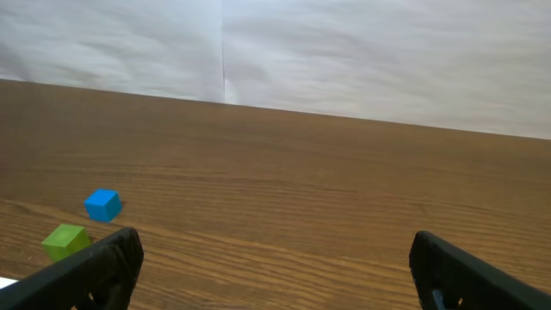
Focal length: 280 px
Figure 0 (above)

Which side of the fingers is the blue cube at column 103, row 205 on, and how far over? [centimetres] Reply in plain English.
Probably 20.0 centimeters left.

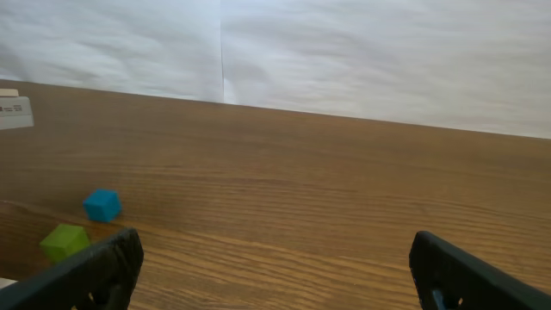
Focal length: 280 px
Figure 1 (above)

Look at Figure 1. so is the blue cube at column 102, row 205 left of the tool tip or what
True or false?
True

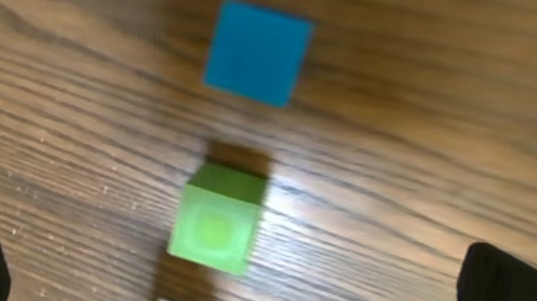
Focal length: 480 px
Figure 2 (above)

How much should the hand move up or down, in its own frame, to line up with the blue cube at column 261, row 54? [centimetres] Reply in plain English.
That's 2.3 centimeters up, gripper frame.

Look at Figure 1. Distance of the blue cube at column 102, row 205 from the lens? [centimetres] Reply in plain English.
I'd say 32.0 centimeters.

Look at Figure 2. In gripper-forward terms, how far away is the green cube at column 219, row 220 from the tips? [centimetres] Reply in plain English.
4.7 centimeters ahead.

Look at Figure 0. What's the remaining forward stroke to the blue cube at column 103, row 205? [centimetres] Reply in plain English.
18.0 centimeters more.

